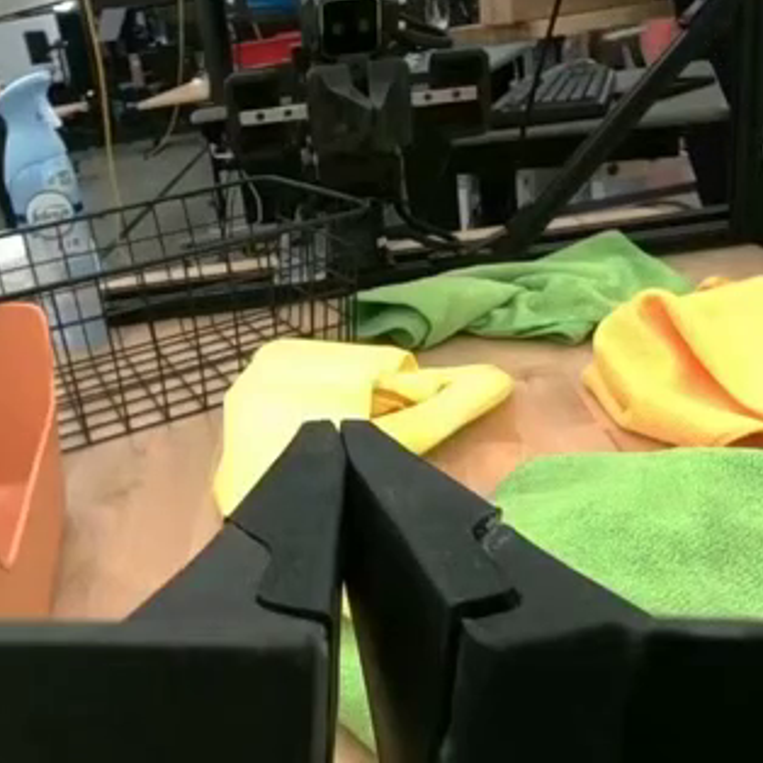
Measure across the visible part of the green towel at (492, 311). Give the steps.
Actual size ≈ 24.7 cm
Edge pixels: (384, 338), (669, 268)
Size in pixels = sqrt((669 - 384)^2 + (338 - 268)^2) = 293 px
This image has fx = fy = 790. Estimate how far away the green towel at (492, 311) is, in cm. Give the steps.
Depth = focal length * actual size / size in pixels = 790 * 24.7 / 293 = 66.6 cm
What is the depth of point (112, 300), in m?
0.82
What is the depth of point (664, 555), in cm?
30.0
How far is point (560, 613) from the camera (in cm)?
5.8
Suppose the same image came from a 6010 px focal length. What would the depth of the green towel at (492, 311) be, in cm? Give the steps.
Depth = focal length * actual size / size in pixels = 6010 * 24.7 / 293 = 506.6 cm
